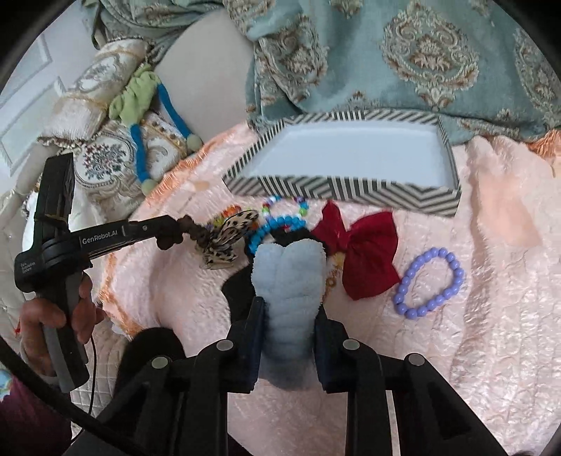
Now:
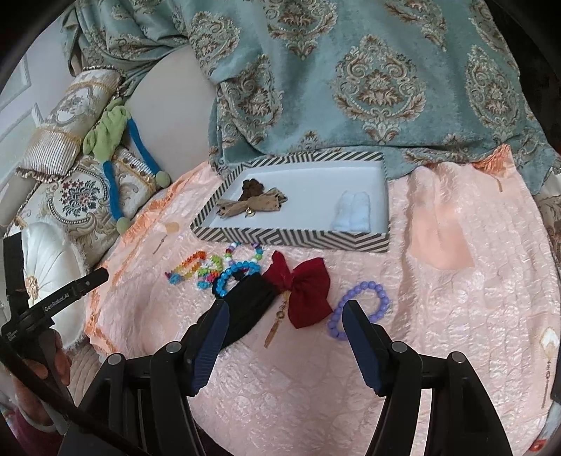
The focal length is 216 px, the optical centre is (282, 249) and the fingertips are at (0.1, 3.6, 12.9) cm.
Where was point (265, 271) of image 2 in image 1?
[312, 229]
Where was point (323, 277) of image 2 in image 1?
[390, 235]
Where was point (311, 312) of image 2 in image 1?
[374, 280]
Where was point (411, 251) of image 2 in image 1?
[482, 219]
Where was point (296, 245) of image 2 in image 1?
[349, 199]
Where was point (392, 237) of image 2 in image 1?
[460, 201]
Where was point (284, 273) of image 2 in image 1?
[338, 230]
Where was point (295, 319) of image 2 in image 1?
[352, 289]
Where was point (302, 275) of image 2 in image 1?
[362, 233]
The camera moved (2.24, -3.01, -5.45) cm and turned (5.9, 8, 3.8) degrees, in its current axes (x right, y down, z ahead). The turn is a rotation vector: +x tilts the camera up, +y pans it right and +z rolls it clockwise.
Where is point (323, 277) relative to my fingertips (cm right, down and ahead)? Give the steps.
Same point in image 1: (390, 235)
Lens distortion: too large to triangulate
Estimated depth ≈ 23.6 cm
Right of the camera = (x − centre x) × depth / focal length = (323 − 282) × 23.6 / 216 = 4.5 cm
Down from the camera = (y − centre y) × depth / focal length = (277 − 249) × 23.6 / 216 = 3.1 cm
Offset = (right, down, depth) − fingertips = (4.5, 3.1, 23.6) − (0.1, 3.6, 12.9) = (4.4, -0.5, 10.7) cm
Between the fingers? no
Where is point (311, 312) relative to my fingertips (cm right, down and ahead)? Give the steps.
Same point in image 1: (374, 280)
Lens distortion: too large to triangulate
Estimated depth ≈ 22.4 cm
Right of the camera ≈ 3.1 cm
Down from the camera ≈ 6.8 cm
Offset = (right, down, depth) − fingertips = (3.1, 6.8, 22.4) − (0.1, 3.6, 12.9) = (3.0, 3.2, 9.5) cm
Between the fingers? no
